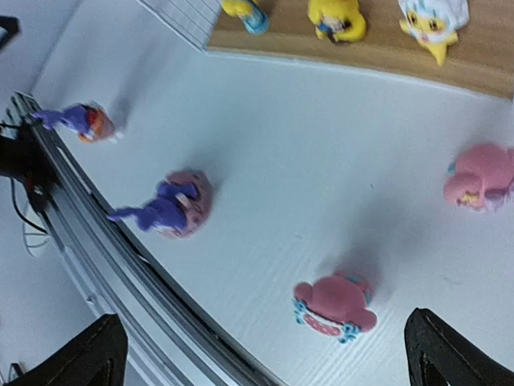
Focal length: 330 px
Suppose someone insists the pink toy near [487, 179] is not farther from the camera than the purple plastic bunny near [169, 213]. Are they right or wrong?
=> right
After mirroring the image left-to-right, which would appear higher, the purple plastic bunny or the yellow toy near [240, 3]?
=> the yellow toy
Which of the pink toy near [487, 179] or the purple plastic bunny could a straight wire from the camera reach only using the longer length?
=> the purple plastic bunny
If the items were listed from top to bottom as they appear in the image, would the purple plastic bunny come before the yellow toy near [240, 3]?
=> no
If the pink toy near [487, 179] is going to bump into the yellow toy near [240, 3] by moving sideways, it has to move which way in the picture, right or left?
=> left
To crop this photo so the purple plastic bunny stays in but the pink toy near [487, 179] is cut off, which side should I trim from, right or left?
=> right
